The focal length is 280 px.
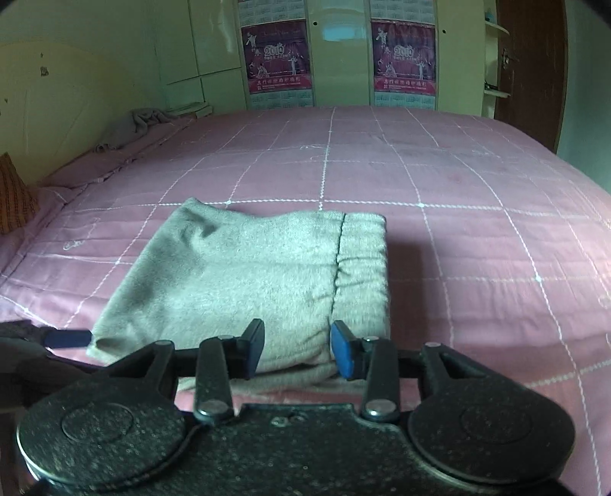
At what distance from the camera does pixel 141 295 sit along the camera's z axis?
0.256 m

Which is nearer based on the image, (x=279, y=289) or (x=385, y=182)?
(x=279, y=289)

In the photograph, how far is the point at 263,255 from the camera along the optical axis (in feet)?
0.871

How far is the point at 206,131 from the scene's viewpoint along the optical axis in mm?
955

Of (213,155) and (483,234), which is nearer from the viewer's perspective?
(483,234)

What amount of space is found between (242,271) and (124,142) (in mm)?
1063

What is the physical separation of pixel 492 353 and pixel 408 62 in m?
1.762

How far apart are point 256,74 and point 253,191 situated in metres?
1.454

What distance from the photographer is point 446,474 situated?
36 mm

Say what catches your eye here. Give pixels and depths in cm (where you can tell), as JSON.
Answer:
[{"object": "orange striped pillow", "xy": [15, 195]}, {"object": "crumpled grey cloth", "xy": [134, 126], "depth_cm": 96.9}, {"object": "pink quilted bedspread", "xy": [458, 237], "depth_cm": 34.7}, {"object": "pants", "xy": [244, 282], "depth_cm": 24.7}]

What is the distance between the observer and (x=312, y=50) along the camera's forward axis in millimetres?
1342

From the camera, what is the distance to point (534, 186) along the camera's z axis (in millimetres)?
443

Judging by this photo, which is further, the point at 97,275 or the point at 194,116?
the point at 194,116

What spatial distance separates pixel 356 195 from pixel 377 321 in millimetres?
302

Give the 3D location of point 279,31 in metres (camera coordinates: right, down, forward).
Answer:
(-0.138, -1.378, 1.269)

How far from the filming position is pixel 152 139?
951 mm

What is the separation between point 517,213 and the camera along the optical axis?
1.243 ft

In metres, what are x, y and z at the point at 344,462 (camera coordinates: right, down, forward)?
(0.008, 0.037, 0.042)
